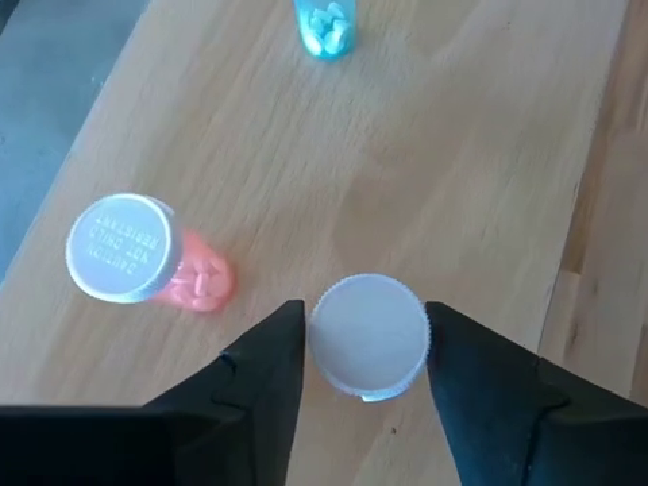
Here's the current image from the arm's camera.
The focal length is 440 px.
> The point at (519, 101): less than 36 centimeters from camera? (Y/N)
Y.
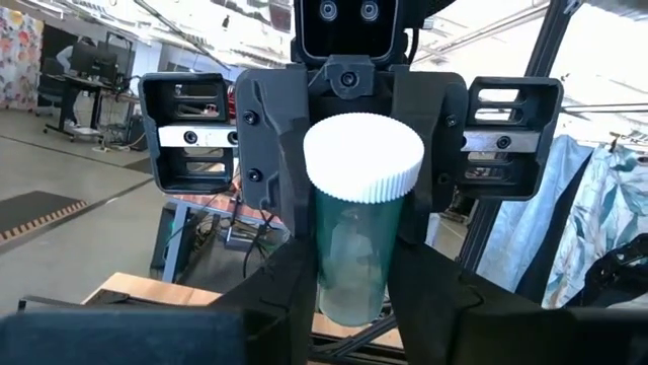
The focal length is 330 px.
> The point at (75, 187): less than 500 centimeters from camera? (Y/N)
Y.
